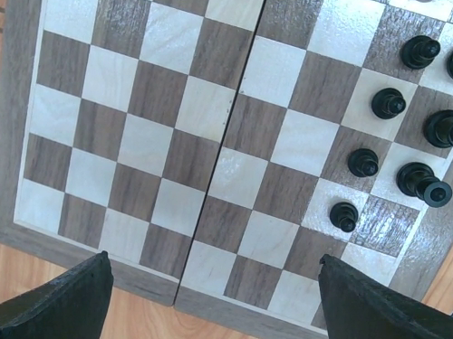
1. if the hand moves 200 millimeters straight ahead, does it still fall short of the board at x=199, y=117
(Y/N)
N
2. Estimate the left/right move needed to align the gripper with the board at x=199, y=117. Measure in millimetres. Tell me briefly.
Something like 10 millimeters left.
